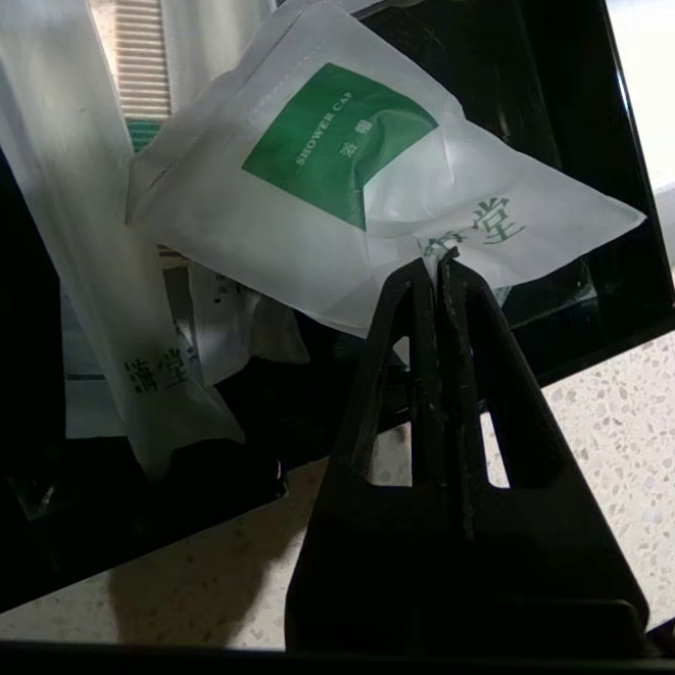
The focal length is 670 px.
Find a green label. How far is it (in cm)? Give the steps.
Position in the image: (348, 125)
Edge pixels: (301, 198), (381, 85)
Apparent size = √((381 − 301)² + (198 − 85)²) = 138 px
Real size ≈ 3.3 cm
Depth = focal length × real size ÷ apparent size = 670 × 3.3 ÷ 138 = 16.0 cm
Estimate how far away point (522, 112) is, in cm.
22.9
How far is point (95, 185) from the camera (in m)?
0.17
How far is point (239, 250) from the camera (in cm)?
15.9
